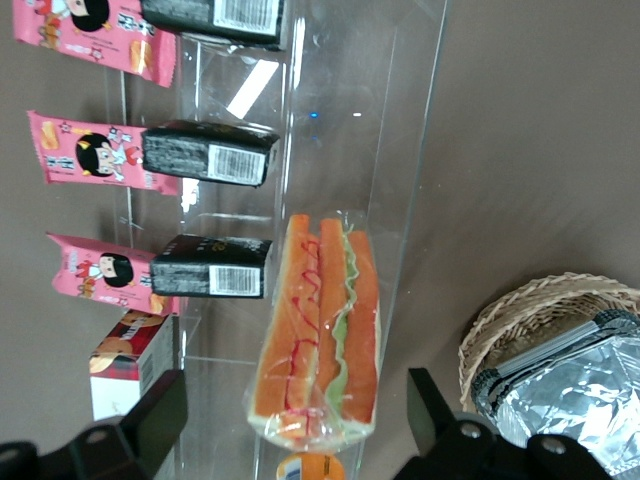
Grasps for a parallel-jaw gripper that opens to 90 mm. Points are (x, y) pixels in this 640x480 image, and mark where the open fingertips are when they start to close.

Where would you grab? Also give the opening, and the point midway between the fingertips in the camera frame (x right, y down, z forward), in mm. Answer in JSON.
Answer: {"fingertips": [[217, 190], [222, 106]], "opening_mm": 53, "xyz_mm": [-67, -58, 246]}

